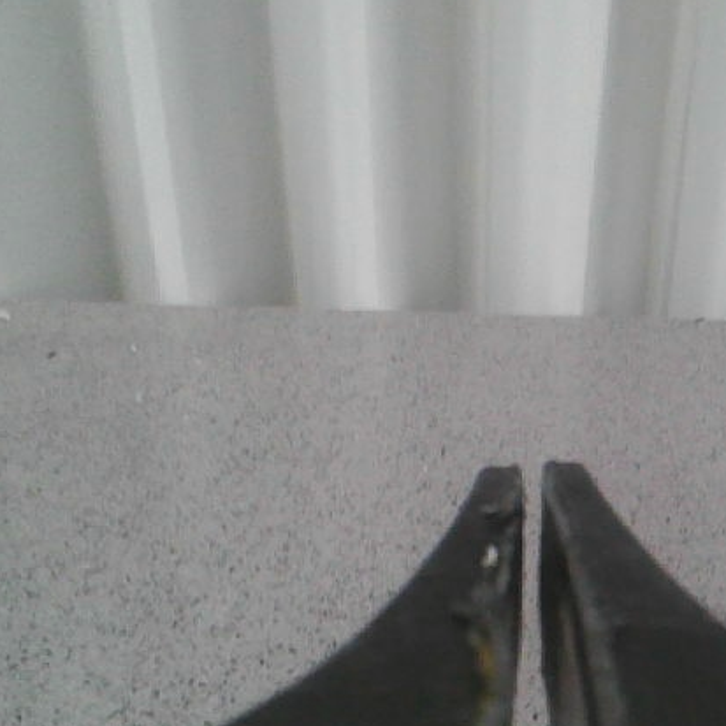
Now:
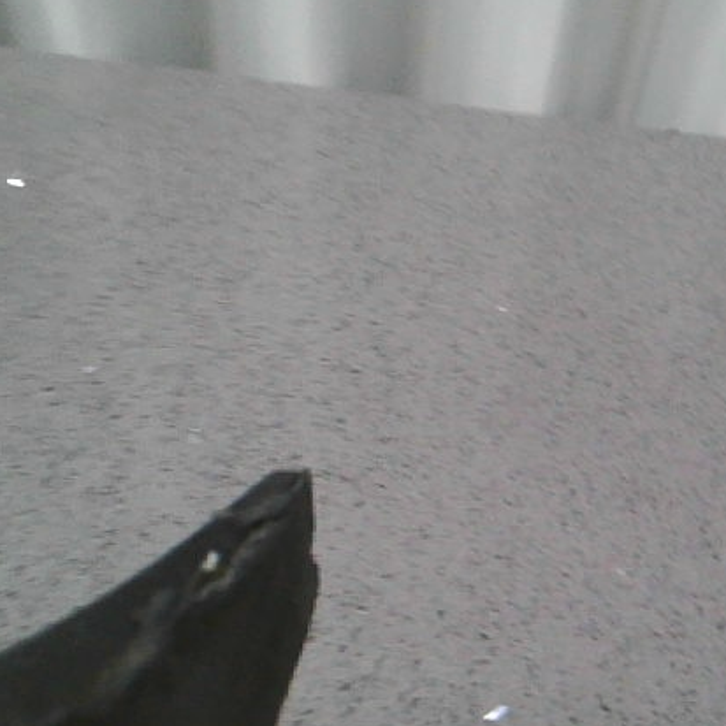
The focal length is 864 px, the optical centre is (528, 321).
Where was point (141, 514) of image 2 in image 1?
[257, 646]
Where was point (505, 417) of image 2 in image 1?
hidden
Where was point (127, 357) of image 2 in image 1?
[239, 523]
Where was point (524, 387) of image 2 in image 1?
hidden
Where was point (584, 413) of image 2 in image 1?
[650, 545]
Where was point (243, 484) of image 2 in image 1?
[346, 618]
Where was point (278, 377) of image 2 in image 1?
[370, 531]
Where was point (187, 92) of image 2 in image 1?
[278, 323]
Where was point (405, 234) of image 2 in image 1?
[472, 414]
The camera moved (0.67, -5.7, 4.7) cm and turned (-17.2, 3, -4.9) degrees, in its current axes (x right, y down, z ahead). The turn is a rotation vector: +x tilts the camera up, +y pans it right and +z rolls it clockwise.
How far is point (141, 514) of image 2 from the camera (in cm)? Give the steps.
Match in image 1: (257, 646)
Lens distortion: small
Corrected for the turn = (257, 646) rotated by (17.2, -3, 4.9) degrees = (209, 351)
Shift in y = 351 − 514 = -163 px
Pixels from centre = 351 − 321 = 30 px
Depth = (focal length × move down − pixels from centre × move ahead) / shift = (864 × (-5.7) − 30 × 4.7) / (-163) = (-4924.8 − 141) / (-163) = -5065.8 / (-163) = 31.1 cm
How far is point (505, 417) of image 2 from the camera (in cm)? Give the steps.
Match in image 1: hidden, so can't triangulate
Depth ≈ 37.0 cm
